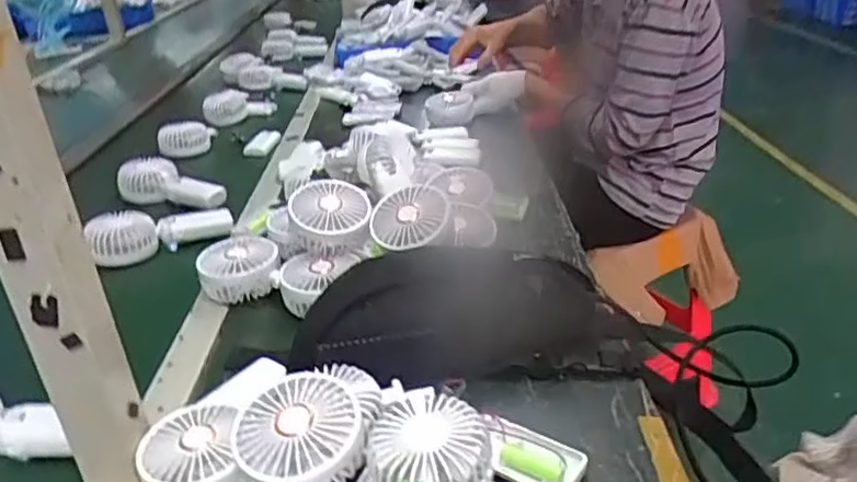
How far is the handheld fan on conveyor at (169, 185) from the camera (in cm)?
102.7
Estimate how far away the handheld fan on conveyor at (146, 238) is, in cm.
89.2
